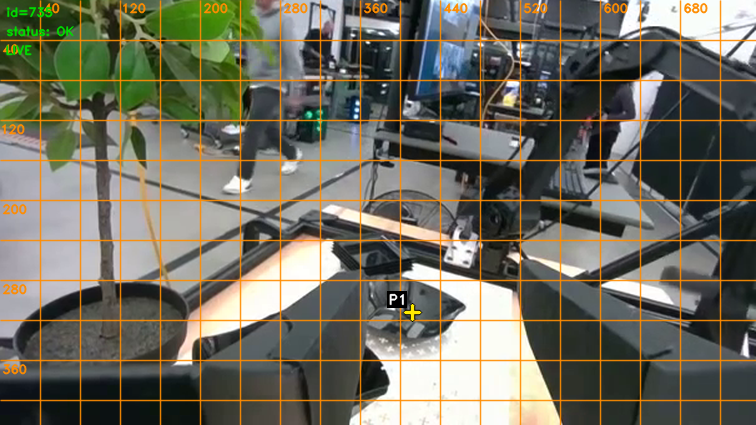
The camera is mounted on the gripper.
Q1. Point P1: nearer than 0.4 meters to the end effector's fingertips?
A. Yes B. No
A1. A

